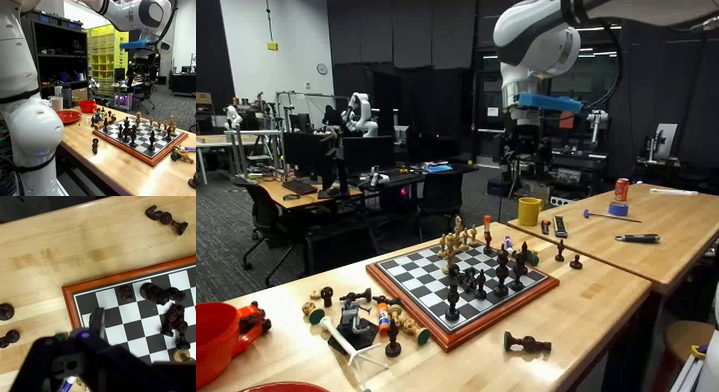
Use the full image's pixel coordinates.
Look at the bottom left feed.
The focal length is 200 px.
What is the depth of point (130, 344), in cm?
43.2
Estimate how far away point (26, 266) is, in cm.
42.2
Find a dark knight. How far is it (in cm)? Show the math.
Pixel: (166, 218)
Endpoints: (147, 208), (185, 230)
Apparent size = √((185 - 147)² + (230 - 208)²) = 44 px
True size ≈ 9.0 cm
Distance = focal length × true size / apparent size = 200 × 9.0 / 44 = 40.9 cm
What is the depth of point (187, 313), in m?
0.433
